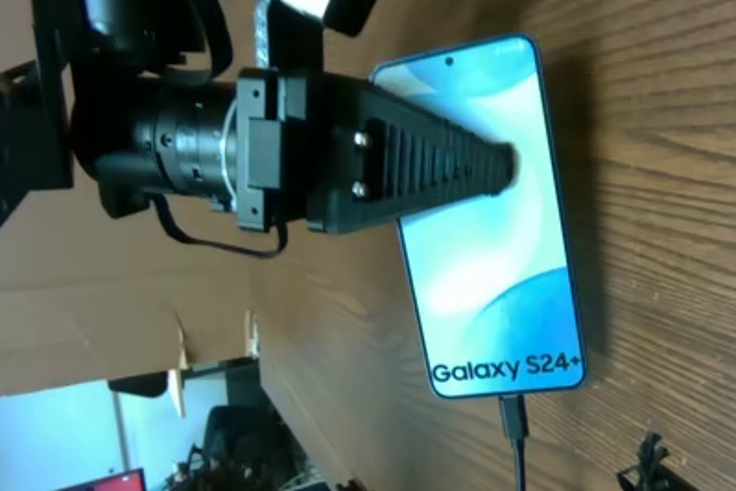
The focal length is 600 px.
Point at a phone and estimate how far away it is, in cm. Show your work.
Location: (484, 248)
Edges: (401, 235), (559, 208)
Size in pixels = sqrt((559 - 401)**2 + (235 - 208)**2) = 160 px
True size ~ 7.2 cm
Distance = focal length * true size / size in pixels = 600 * 7.2 / 160 = 27.0 cm
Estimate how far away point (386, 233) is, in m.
0.473
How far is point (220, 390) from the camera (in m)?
3.208
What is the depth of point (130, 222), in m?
0.811
